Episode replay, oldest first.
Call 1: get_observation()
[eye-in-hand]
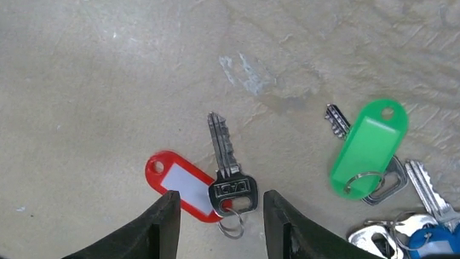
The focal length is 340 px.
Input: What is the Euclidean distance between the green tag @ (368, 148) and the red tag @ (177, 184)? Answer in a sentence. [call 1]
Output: distance from the green tag @ (368, 148) to the red tag @ (177, 184) is roughly 0.093 meters
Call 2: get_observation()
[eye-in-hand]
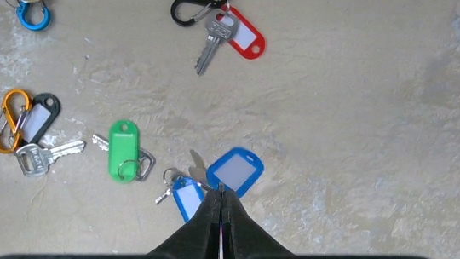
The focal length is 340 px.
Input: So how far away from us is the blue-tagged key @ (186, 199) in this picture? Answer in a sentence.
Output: The blue-tagged key @ (186, 199) lies at roughly 0.263 meters from the camera.
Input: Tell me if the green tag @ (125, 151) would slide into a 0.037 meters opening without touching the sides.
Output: Yes
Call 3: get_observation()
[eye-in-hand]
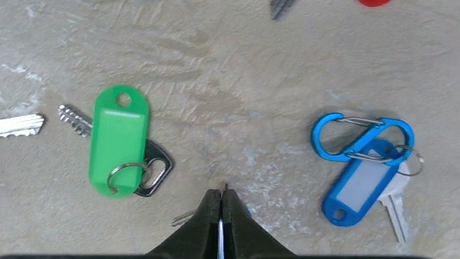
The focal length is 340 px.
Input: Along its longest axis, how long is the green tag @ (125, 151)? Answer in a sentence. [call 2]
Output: The actual length of the green tag @ (125, 151) is close to 0.049 meters.
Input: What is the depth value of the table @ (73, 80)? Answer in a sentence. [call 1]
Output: Relative to the camera, the table @ (73, 80) sits at a depth of 0.168 meters.
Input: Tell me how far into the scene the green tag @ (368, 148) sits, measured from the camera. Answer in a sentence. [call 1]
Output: Along the camera's viewing axis, the green tag @ (368, 148) is 0.150 meters out.
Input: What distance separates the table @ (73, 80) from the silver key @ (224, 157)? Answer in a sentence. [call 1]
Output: Measured in 3D, the distance from the table @ (73, 80) to the silver key @ (224, 157) is 0.086 meters.
